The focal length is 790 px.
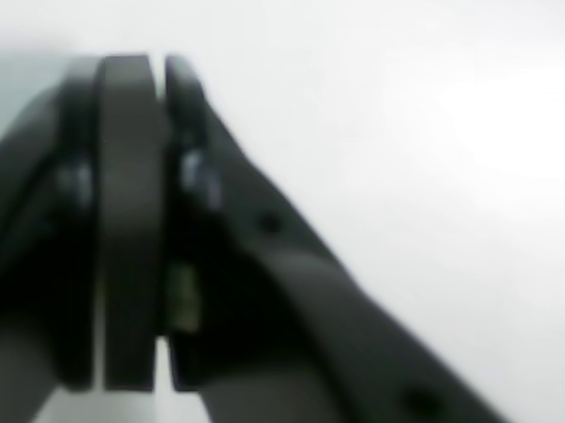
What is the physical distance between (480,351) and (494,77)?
52mm

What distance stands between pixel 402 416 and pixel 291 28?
0.287 ft

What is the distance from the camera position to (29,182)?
0.289ft

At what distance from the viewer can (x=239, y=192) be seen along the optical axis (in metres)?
0.09

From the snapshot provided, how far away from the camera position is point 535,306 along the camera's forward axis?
0.17m

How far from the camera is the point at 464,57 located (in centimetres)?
15.1

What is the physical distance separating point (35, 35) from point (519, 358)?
0.11 m

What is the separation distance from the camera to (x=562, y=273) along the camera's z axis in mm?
166

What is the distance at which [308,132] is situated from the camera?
145 mm

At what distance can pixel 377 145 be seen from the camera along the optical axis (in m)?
0.15

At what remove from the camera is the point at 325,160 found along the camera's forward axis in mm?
147

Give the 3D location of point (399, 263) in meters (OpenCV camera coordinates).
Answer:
(0.020, 0.009, 0.154)

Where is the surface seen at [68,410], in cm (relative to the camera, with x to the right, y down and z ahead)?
(-3.8, 3.5, 13.8)

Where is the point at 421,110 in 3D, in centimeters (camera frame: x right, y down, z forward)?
(2.4, -1.9, 15.1)

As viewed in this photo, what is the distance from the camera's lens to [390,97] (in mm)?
148
